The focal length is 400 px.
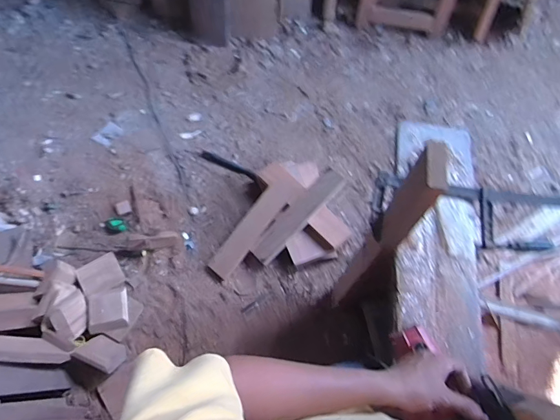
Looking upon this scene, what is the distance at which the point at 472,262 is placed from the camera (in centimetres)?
92.2

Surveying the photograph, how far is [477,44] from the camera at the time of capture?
2.12m

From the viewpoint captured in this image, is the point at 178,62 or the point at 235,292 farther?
the point at 178,62

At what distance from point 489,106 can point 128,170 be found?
1.77 meters

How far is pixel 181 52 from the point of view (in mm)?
2093

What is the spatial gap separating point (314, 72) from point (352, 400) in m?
1.84

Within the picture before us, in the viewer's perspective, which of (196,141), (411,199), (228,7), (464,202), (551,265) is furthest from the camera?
(228,7)

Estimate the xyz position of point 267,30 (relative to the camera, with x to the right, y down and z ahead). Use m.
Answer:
(-0.069, -0.976, 2.156)

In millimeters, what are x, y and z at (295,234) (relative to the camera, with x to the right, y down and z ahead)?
(62, 98, 1553)

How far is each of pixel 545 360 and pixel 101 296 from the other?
1479 mm

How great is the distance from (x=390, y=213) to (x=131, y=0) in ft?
6.59

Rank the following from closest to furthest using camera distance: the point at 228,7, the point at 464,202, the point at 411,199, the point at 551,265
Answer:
the point at 411,199 < the point at 464,202 < the point at 551,265 < the point at 228,7

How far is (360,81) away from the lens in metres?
2.06

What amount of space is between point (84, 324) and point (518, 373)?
56.76 inches

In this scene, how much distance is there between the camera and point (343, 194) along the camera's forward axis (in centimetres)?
173.3

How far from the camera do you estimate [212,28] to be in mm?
2082

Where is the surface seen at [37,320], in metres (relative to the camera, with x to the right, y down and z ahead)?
(-0.828, 0.379, 1.367)

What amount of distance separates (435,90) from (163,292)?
162.9cm

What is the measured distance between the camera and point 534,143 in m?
1.87

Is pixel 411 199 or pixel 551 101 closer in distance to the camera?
pixel 411 199

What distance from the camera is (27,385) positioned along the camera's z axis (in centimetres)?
123.1

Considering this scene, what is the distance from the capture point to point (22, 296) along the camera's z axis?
1364 millimetres

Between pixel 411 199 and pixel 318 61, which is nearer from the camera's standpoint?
pixel 411 199
